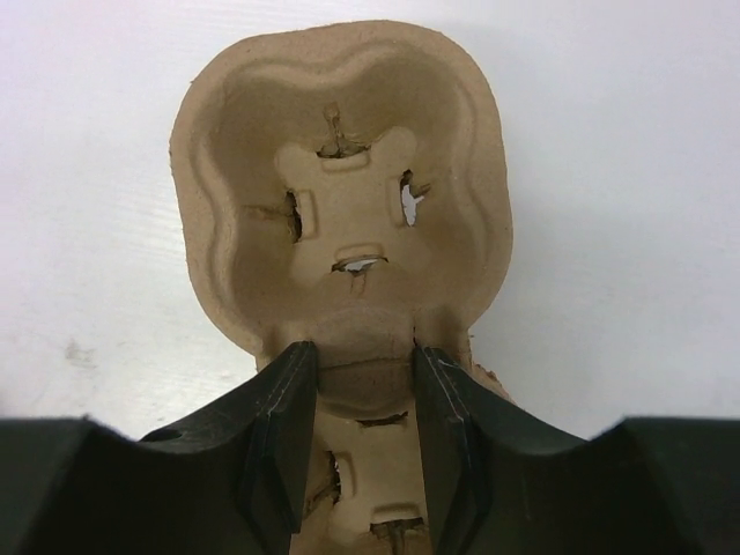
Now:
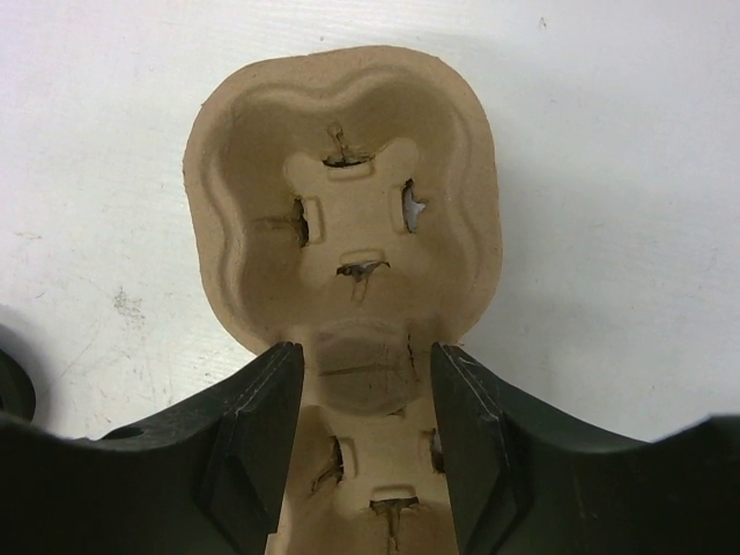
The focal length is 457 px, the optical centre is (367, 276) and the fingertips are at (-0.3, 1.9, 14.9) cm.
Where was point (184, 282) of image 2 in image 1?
[137, 332]
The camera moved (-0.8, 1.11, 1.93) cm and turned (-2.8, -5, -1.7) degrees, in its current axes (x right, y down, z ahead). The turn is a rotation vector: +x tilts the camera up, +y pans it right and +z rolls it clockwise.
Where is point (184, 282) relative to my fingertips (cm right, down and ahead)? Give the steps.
In image 1: (137, 332)
Lens distortion: small
Without the rotation = (137, 332) rotated by (2.8, 5, 1.7) degrees = (185, 302)
Disparity in y = 302 - 282 = 20 px
Pixels from centre = 302 - 276 = 26 px
Depth = (focal length * move down - pixels from centre * move ahead) / disparity = (457 * 1.11 - 26 * 1.93) / 20 = (507.27 - 50.18) / 20 = 457.09 / 20 = 22.9 cm
Right of the camera = (x - centre x) * depth / focal length = (184 - 367) * 22.9 / 457 = -9.2 cm
Down from the camera = (y - centre y) * depth / focal length = (282 - 276) * 22.9 / 457 = 0.3 cm
Offset = (right, down, depth) - fingertips = (-9.2, 0.3, 22.9) - (-0.3, 1.9, 14.9) = (-8.9, -1.6, 8.0) cm
Between the fingers? no
